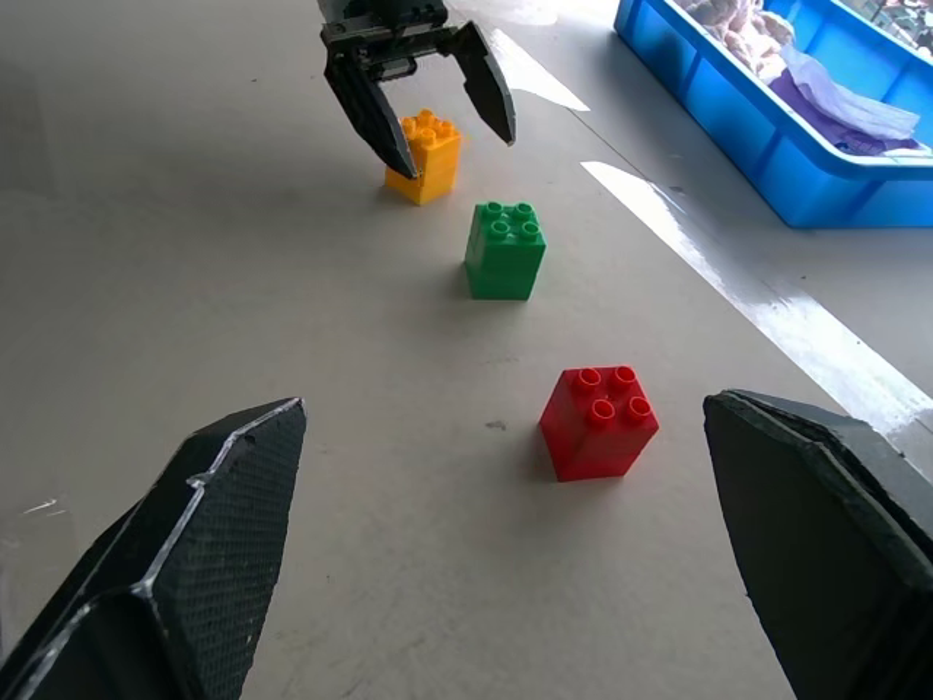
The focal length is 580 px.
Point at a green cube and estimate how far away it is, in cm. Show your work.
Location: (506, 247)
Endpoints: (503, 298), (507, 206)
Apparent span = √((507 − 503)² + (298 − 206)²) = 92 px
Physical span ≈ 4.6 cm
Distance = focal length × physical span / apparent span = 580 × 4.6 / 92 = 29.0 cm
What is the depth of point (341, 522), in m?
0.204
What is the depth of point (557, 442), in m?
0.229
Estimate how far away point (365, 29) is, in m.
0.297
